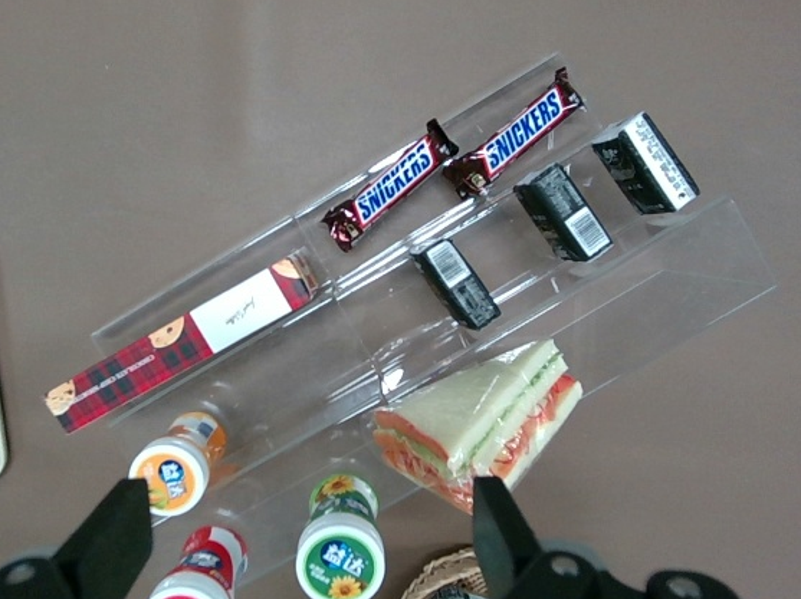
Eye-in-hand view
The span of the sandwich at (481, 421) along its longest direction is 14.2 cm.
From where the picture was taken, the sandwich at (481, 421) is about 32.3 cm away.
